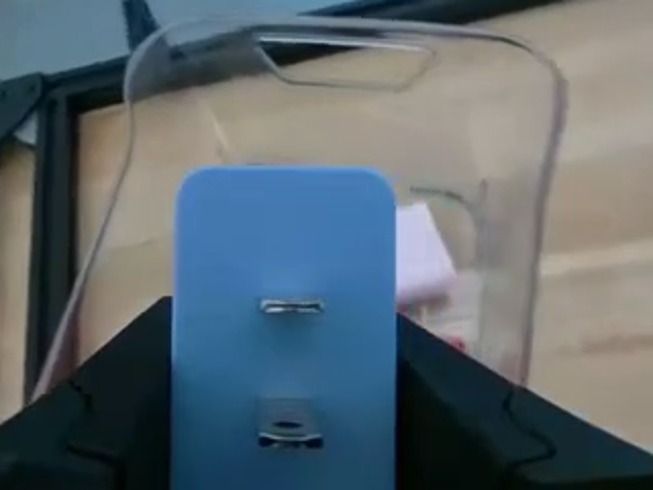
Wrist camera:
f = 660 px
The plug block near (284, 348) is how far from the camera? It's 8.2 cm away.
Point (615, 341) is how far from the camera? It's 31.6 cm away.
Point (268, 362) is how far from the camera? It's 8.1 cm away.
Point (566, 82) is how far from the camera? It's 37.1 cm away.
Point (278, 460) is how far from the camera? It's 8.2 cm away.
Point (305, 107) is how far from the camera? It's 38.0 cm away.
